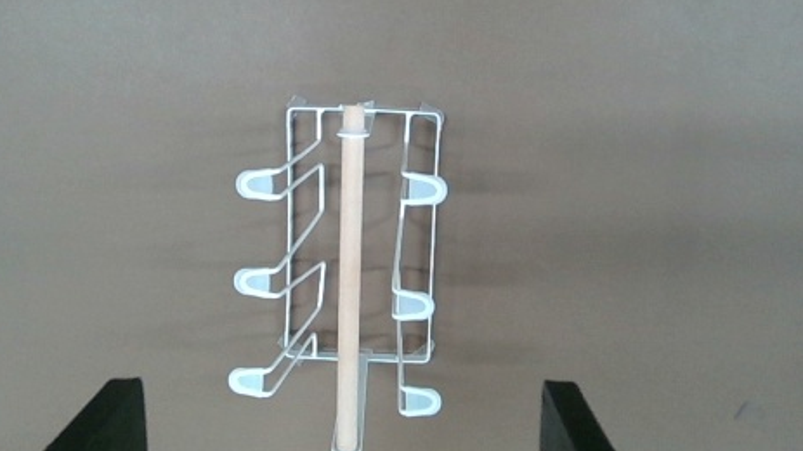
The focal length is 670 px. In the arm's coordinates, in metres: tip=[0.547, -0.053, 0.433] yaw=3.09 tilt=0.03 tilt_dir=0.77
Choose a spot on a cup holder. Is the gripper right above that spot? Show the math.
Cup holder: pixel (342, 281)
Where the gripper would land: (383, 184)
Offset right in the picture ≈ -0.023 m
Offset up in the picture ≈ -0.039 m
Picture right, in the arm's axes = (cos(yaw), sin(yaw)) = (cos(3.09), sin(3.09)) = (-0.999, 0.052)
Picture up, in the arm's axes = (-sin(yaw), cos(yaw)) = (-0.052, -0.999)
Move = offset right × picture right + offset up × picture up = -0.023 × (-0.999, 0.052) + (-0.039) × (-0.052, -0.999) = (0.025, 0.038) m
Target = tip + move = (0.547, -0.053) + (0.025, 0.038) = (0.572, -0.015) m
Length of the move = √(0.025² + 0.038²) = 0.045 m
Lined up (within 0.02 m)? 0.045 ≥ 0.02, so no
